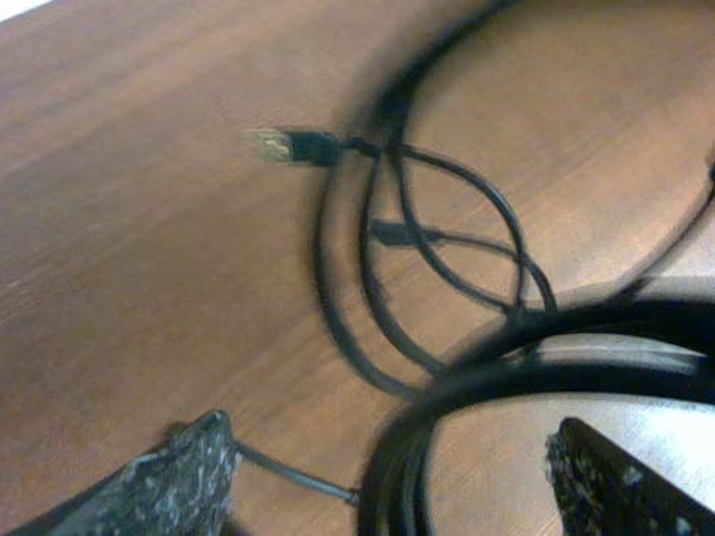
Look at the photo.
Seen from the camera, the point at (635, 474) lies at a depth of 66 mm.
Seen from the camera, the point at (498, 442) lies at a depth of 317 mm.
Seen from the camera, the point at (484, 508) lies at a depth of 303 mm.
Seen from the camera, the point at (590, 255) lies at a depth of 363 mm.
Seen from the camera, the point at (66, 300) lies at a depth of 356 mm.
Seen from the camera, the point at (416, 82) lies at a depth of 423 mm.
